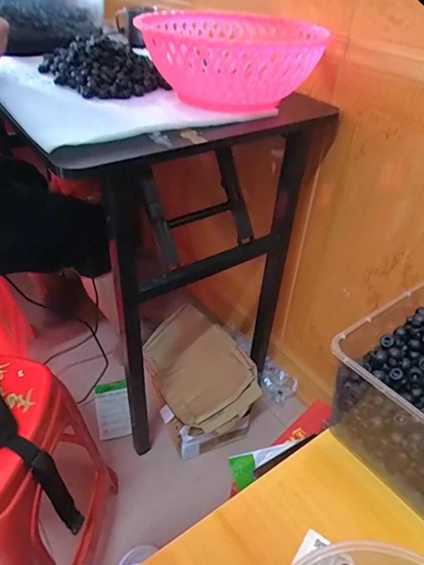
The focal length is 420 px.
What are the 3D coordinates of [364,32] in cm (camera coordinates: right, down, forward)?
(24.4, -40.1, 69.5)

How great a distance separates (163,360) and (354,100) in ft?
2.307

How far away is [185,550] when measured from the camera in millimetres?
397

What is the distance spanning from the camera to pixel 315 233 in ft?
2.985

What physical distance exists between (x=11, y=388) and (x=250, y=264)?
0.720 metres

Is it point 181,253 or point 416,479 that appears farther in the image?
point 181,253

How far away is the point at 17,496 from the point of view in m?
0.530

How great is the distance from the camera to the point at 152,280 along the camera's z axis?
2.428ft

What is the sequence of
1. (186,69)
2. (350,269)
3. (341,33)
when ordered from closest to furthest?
(186,69) → (341,33) → (350,269)

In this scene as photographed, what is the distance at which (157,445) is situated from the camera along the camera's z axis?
1.029 meters

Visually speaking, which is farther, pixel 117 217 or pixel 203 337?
pixel 203 337

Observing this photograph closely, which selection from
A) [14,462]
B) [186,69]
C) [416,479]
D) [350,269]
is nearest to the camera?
[416,479]

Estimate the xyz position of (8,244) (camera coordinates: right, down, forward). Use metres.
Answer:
(-0.382, -0.071, 0.783)

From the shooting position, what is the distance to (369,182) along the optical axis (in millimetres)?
764

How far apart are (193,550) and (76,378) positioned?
72.2 cm

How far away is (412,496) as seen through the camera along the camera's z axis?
0.438m

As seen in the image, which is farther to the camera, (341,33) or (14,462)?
(341,33)

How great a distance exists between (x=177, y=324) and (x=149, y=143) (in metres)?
0.559

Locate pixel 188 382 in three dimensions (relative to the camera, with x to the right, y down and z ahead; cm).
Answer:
(-5.9, 24.6, 102.4)

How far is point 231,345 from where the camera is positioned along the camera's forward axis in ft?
3.246

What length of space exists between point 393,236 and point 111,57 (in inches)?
24.10

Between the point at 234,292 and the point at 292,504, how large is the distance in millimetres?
824

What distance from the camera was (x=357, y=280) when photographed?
0.858 meters
